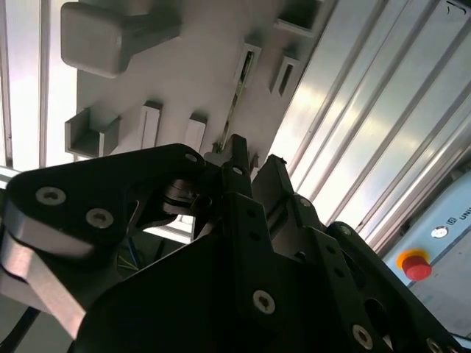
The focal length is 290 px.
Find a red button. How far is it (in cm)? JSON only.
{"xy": [416, 268], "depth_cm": 33.2}
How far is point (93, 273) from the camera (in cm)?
6.9
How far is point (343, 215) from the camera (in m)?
0.365
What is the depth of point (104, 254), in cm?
6.8
